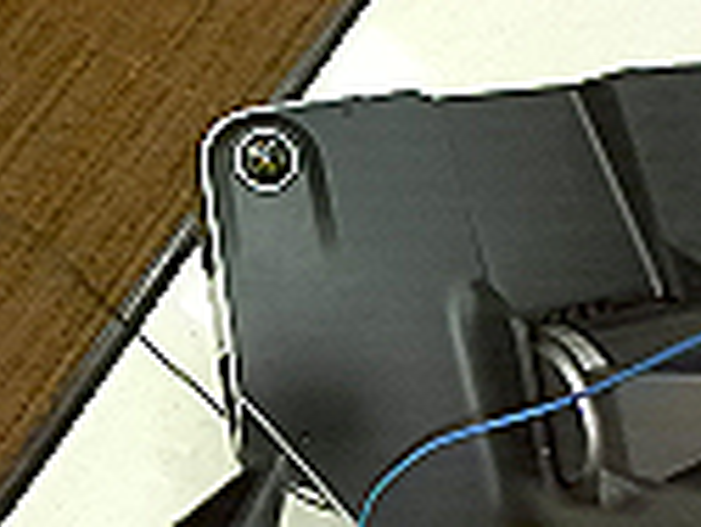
Operator: I need to know which of pixel (210,412) and pixel (580,98) is farther from the camera.
Robot: pixel (210,412)
Operator: Along the optical axis, what's the offset from pixel (529,154) to pixel (182,36), in centimetres? Just the number.
Robot: 22.6
Operator: depth check: pixel (423,142) beyond pixel (42,120)? Return a boolean.
Robot: false
